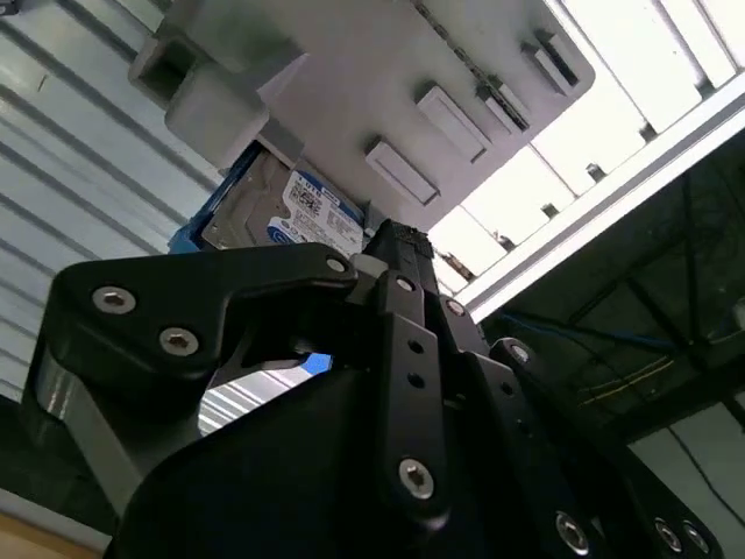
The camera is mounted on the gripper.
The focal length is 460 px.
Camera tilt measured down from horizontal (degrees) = 57°
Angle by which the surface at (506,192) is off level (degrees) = 0°
